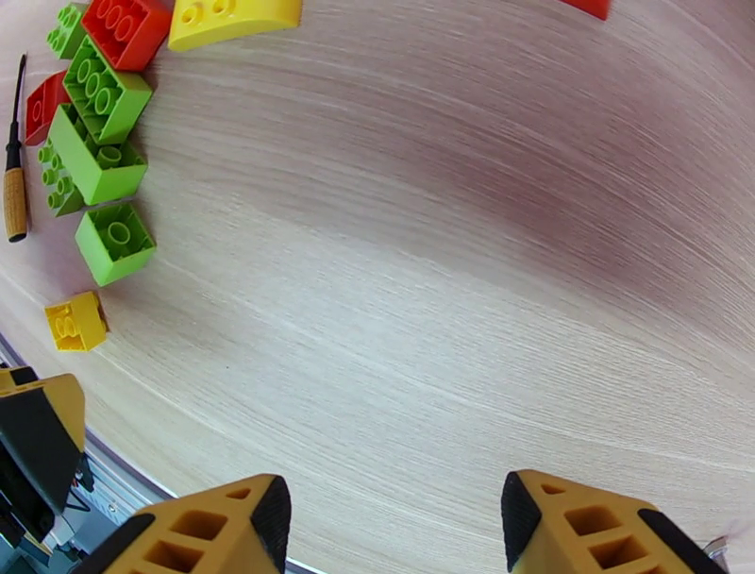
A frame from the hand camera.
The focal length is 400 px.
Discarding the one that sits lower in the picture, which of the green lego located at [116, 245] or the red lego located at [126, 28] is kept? the red lego
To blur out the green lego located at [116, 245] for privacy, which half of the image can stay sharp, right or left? right
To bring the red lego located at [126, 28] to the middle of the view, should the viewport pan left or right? left
